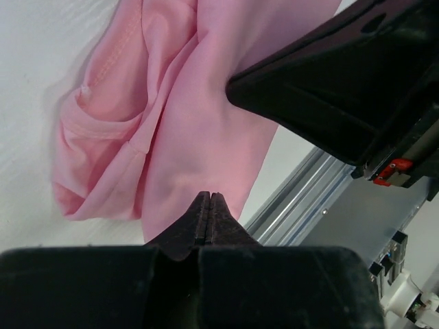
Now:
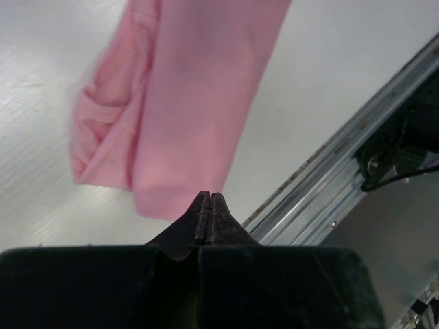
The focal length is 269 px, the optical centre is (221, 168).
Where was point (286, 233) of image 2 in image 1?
[282, 226]
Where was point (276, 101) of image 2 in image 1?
hidden
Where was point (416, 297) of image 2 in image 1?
[373, 261]
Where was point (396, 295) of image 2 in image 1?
hidden
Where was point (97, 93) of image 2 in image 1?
[91, 100]
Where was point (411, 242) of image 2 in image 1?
[376, 216]
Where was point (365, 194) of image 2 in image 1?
[352, 180]
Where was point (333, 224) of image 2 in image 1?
[324, 212]
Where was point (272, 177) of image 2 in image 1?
[277, 175]
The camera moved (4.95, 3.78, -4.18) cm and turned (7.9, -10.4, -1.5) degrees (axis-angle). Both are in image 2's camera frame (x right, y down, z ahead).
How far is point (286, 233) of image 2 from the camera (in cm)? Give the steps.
Same point in image 1: (282, 226)
Lens distortion: small
Without the rotation = (282, 226) rotated by (-7.9, 10.4, 1.5) degrees = (338, 274)
Shift in x = 338 − 286 = 52 px
Pixels from centre = 338 − 221 = 117 px
Depth = (focal length × move right − pixels from centre × move ahead) ÷ shift = (269 × 4.95 − 117 × (-4.18)) ÷ 52 = (1331.55 − (-489.06)) ÷ 52 = 1820.61 ÷ 52 = 35.0 cm
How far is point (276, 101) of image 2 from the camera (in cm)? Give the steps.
Same point in image 1: hidden, so can't triangulate
Estimated depth ≈ 27.6 cm
